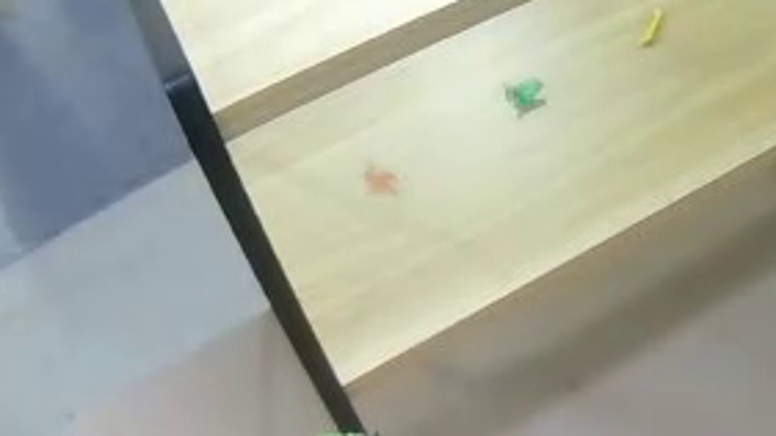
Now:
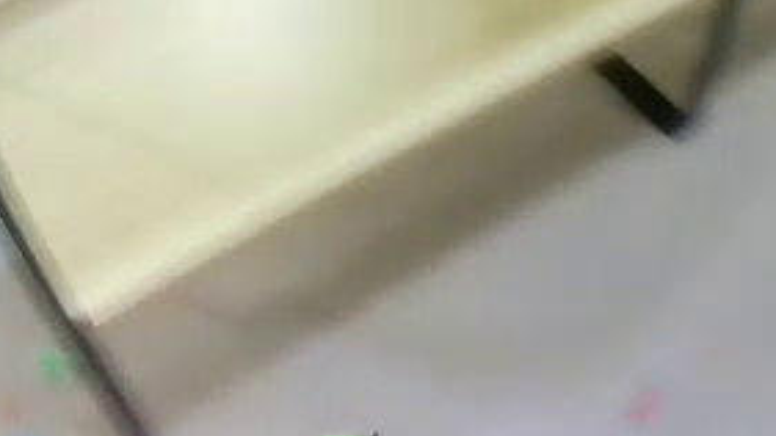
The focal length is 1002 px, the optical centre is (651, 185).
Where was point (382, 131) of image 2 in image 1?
[614, 210]
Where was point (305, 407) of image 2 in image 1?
out of view
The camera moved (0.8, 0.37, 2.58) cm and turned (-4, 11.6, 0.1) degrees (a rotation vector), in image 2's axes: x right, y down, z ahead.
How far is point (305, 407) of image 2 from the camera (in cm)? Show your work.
Same point in image 1: out of view, so can't triangulate
Depth by eye ≈ 54.0 cm
